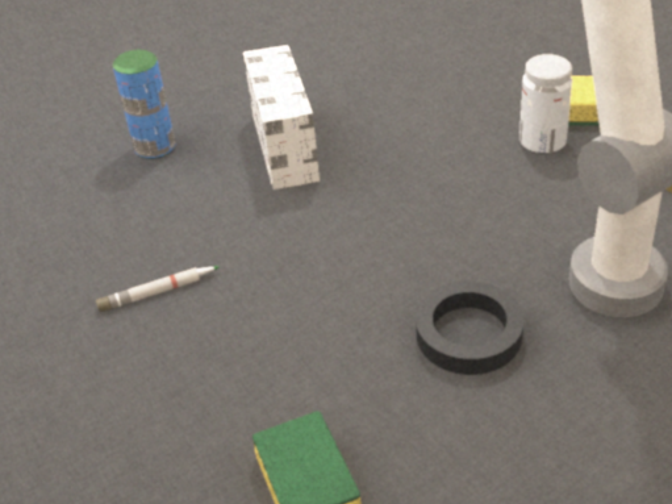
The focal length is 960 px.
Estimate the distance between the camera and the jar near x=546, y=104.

115.1cm

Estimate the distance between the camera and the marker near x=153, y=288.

105.6cm

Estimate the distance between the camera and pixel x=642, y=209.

91.2cm

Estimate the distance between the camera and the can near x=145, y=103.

119.5cm

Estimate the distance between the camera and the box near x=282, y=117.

112.5cm

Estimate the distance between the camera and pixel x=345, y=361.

97.2cm

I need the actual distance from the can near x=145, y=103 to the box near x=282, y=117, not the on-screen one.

18.6cm

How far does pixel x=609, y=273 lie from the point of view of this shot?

97.6cm

